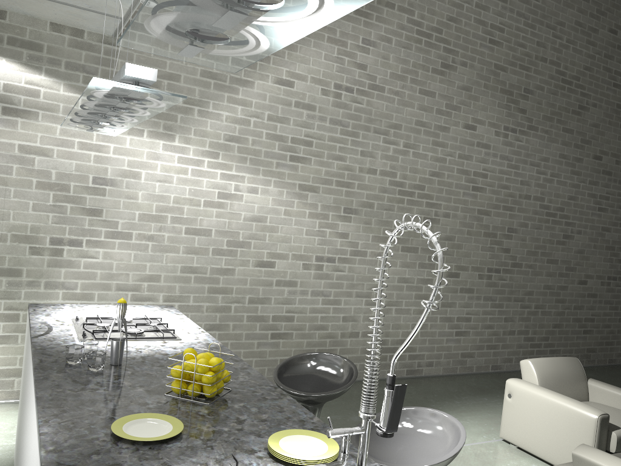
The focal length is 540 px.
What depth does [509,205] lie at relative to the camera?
6.72 m

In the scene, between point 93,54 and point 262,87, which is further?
point 262,87

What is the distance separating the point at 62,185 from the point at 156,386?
278 centimetres

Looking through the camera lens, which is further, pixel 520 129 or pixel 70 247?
pixel 520 129

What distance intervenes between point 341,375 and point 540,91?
5.40 meters

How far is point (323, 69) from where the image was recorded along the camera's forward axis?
17.5 ft

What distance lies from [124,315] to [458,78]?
5077 millimetres

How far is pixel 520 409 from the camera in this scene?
435cm

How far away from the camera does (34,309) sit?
3.19 metres

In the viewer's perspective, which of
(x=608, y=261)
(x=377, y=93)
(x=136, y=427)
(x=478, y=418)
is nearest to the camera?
(x=136, y=427)

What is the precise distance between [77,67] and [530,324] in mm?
6065

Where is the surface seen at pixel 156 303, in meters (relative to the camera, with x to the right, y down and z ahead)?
(-1.35, 0.61, 4.72)

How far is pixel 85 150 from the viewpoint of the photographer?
4.36 meters

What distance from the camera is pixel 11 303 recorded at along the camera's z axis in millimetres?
4186

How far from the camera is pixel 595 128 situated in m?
7.40

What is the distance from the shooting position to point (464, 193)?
6.35 meters

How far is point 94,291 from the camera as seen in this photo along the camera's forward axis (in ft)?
14.7

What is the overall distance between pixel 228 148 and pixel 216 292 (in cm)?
133

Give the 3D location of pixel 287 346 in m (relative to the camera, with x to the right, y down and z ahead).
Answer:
(-0.23, 1.14, 5.37)

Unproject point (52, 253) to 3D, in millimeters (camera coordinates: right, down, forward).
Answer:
(-2061, 162, 4294)

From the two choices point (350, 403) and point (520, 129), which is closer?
point (350, 403)

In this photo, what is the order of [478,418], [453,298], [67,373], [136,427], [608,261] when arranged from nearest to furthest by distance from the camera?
[136,427] < [67,373] < [478,418] < [453,298] < [608,261]

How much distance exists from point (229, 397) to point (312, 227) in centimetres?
344
